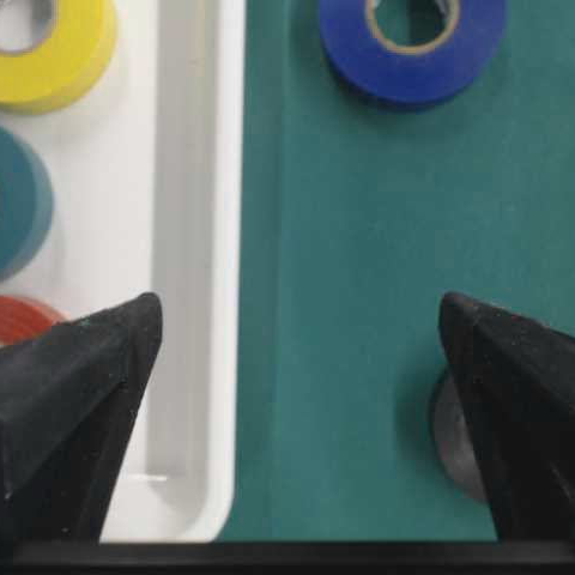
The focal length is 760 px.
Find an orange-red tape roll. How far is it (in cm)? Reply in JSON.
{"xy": [1, 320], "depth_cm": 31.1}
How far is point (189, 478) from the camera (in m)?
0.30
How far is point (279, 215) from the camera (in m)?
0.33
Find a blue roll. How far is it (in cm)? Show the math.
Position in the image: (424, 74)
Edge pixels: (327, 53), (492, 53)
Size in pixels = 492 - 327 = 165 px
Real size ≈ 6.6 cm
Depth = focal length * real size / size in pixels = 760 * 6.6 / 165 = 30.4 cm
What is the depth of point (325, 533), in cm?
32.2
